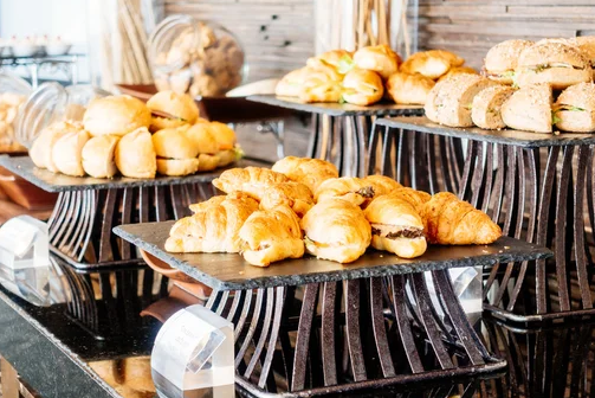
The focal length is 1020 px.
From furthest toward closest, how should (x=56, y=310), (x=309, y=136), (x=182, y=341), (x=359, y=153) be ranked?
(x=309, y=136) → (x=359, y=153) → (x=56, y=310) → (x=182, y=341)

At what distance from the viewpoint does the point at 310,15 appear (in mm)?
5032

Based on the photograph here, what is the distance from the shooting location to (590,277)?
93.1 inches

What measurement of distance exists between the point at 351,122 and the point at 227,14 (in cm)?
241

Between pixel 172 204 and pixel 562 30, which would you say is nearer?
pixel 172 204

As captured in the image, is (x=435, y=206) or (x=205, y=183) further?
(x=205, y=183)

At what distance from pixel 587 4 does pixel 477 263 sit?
78.4 inches

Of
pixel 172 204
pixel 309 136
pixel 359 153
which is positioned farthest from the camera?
pixel 309 136

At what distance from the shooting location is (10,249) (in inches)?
88.8

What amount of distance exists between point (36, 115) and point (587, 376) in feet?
6.04

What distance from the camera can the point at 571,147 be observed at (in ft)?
7.07

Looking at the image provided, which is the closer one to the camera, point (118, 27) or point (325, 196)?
point (325, 196)

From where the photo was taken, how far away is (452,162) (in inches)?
130

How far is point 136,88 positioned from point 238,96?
612 mm

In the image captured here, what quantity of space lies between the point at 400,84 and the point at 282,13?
2189mm

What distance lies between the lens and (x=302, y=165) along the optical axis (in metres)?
1.94

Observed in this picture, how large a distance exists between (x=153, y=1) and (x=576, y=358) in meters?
3.85

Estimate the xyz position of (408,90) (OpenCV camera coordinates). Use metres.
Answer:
(0.34, -0.34, 3.16)

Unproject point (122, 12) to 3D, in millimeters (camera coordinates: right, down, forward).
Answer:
(-896, -954, 5198)

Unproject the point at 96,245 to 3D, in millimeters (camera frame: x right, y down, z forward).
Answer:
(-514, 119, 2601)

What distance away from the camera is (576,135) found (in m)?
2.11

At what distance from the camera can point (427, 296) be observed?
1.68 m

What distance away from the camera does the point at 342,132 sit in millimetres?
3498
